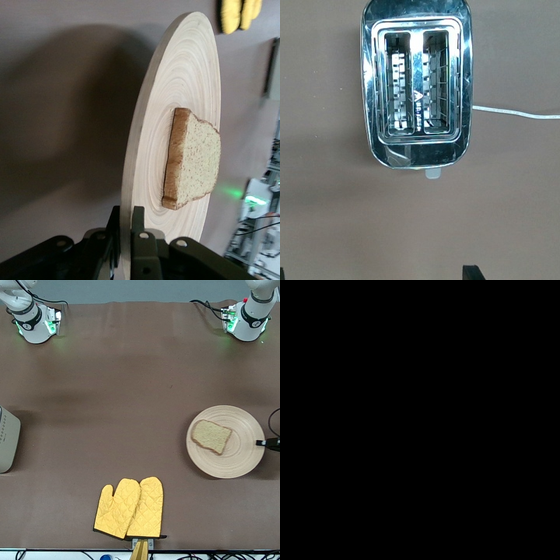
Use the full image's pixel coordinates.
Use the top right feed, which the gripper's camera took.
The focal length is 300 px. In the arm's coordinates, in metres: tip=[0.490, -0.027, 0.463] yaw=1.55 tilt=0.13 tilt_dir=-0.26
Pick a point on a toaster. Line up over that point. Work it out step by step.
Toaster: pixel (417, 76)
Going straight down, the gripper lands at: (390, 156)
Error right in the picture ≈ 0.038 m
Error up in the picture ≈ 0.112 m
Picture right, in the arm's axes = (cos(yaw), sin(yaw)) = (cos(1.55), sin(1.55)) = (0.021, 1.000)
Picture up, in the arm's axes = (-sin(yaw), cos(yaw)) = (-1.000, 0.021)
Move = error right × picture right + error up × picture up = 0.038 × (0.021, 1.000) + 0.112 × (-1.000, 0.021) = (-0.111, 0.040) m
New position = tip + move = (0.490, -0.027) + (-0.111, 0.040) = (0.379, 0.013) m
Distance to move = √((-0.111)² + 0.040²) = 0.118 m
Lined up before moving (within 0.02 m)? 0.118 ≥ 0.02, so no
